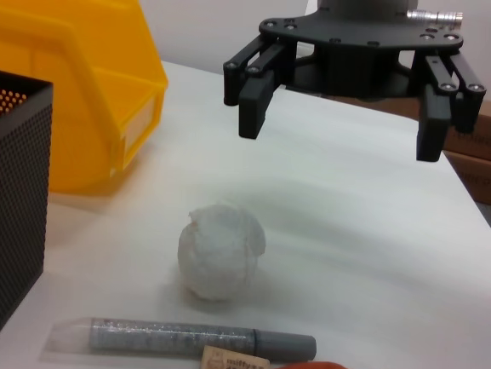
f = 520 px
> Guess how far the paper ball is from the lens.
27.4cm.
> Let's figure out how wide the paper ball is.
4.5cm.
